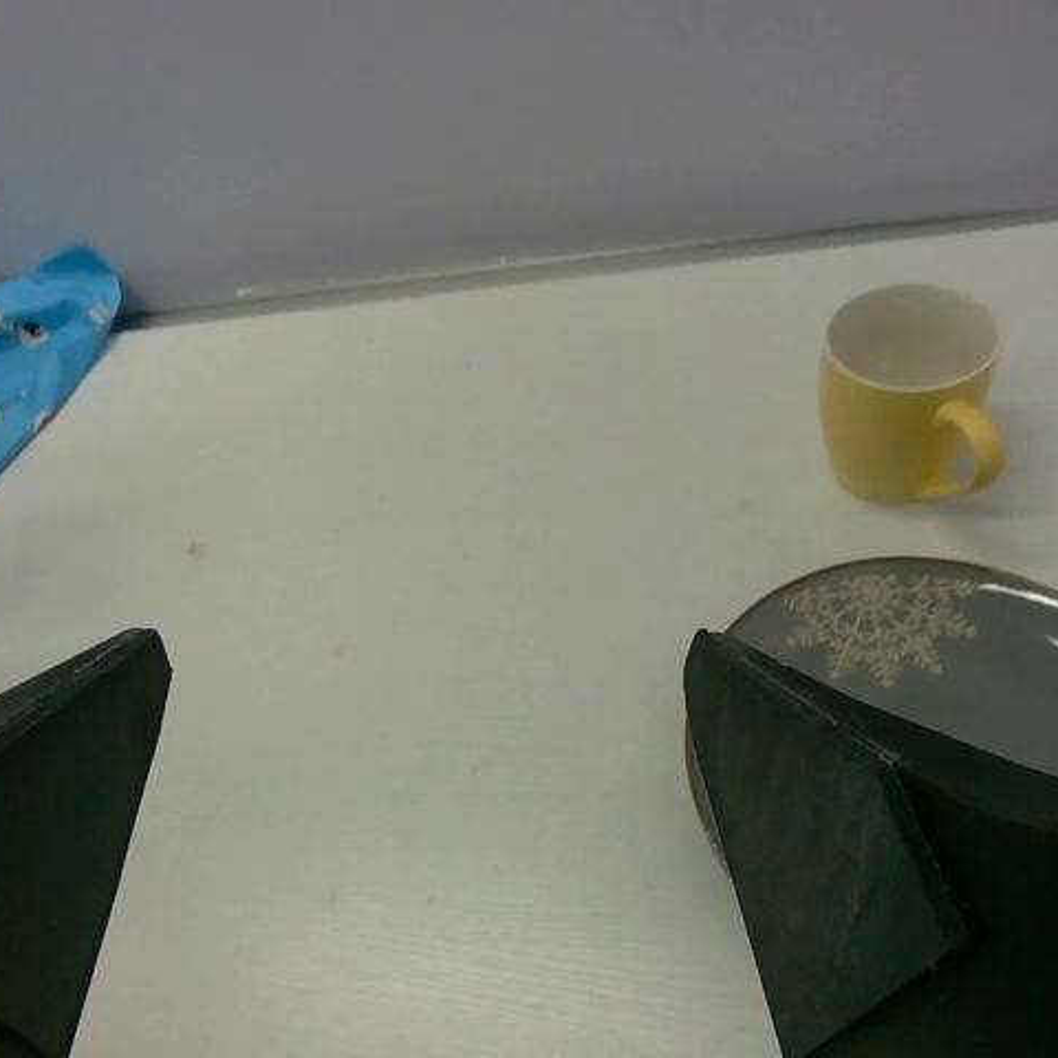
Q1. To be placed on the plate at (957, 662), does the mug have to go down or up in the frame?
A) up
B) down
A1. B

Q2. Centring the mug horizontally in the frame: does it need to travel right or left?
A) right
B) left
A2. B

